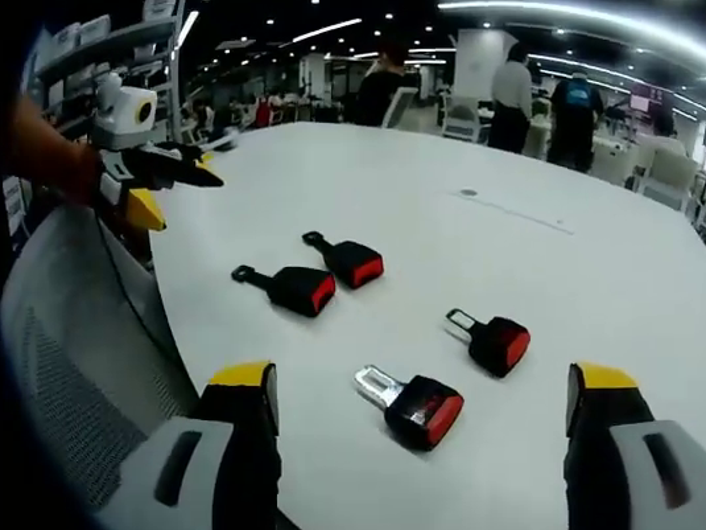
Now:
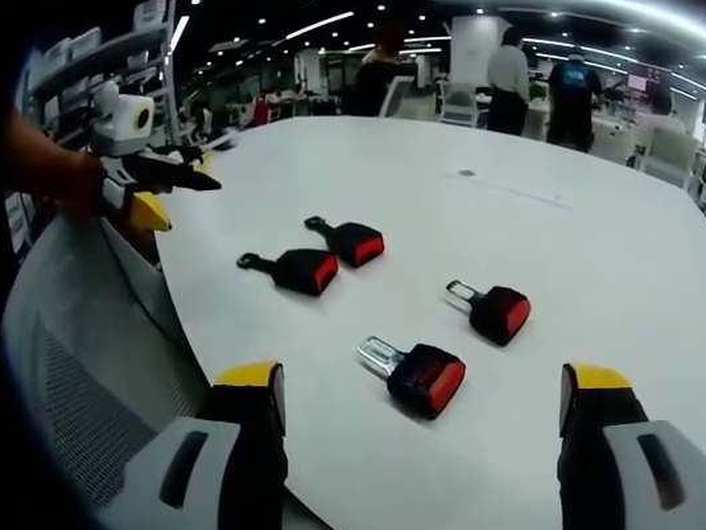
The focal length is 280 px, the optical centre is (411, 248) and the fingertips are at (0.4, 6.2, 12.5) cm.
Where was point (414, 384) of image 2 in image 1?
[412, 417]
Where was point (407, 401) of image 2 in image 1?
[404, 433]
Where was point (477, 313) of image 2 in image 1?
[476, 344]
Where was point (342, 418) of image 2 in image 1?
[337, 446]
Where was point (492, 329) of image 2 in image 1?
[491, 361]
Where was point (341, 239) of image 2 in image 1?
[339, 259]
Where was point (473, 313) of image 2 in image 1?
[472, 344]
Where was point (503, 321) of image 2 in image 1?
[502, 354]
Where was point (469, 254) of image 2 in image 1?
[468, 280]
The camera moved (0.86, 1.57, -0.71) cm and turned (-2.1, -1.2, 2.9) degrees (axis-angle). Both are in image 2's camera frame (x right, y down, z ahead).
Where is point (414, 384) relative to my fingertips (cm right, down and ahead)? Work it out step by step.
In image 1: (412, 417)
Lens distortion: too large to triangulate
Depth by eye ≈ 18.3 cm
Right of the camera ≈ 0.2 cm
Down from the camera ≈ 9.7 cm
From the fingertips = (right, down, depth) - fingertips = (0.2, 9.7, 18.3) - (0.4, 6.2, 12.5) = (-0.2, 3.5, 5.8) cm
Between the fingers? no
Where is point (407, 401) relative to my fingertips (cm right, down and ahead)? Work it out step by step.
In image 1: (404, 433)
Lens distortion: too large to triangulate
Depth by eye ≈ 18.4 cm
Right of the camera ≈ -0.3 cm
Down from the camera ≈ 11.3 cm
From the fingertips = (right, down, depth) - fingertips = (-0.3, 11.3, 18.4) - (0.4, 6.2, 12.5) = (-0.7, 5.1, 5.9) cm
Between the fingers? no
